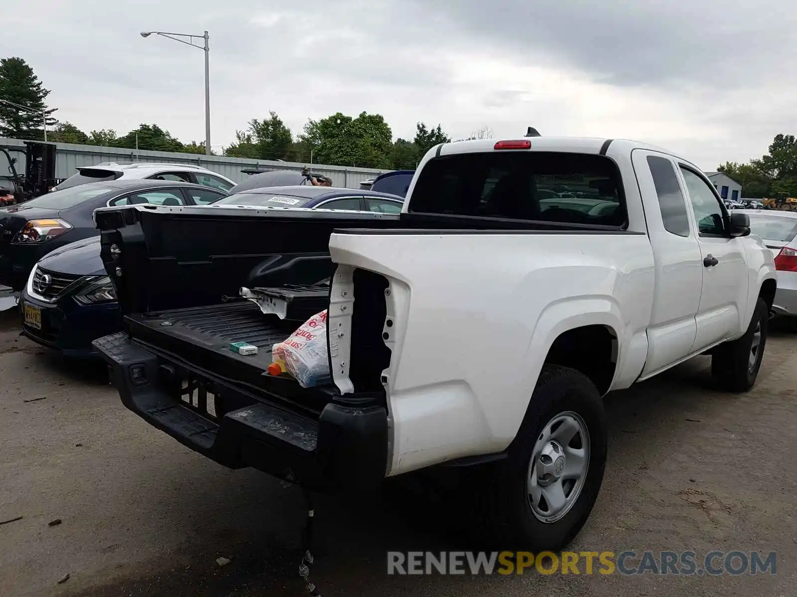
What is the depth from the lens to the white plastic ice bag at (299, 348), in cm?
243.0
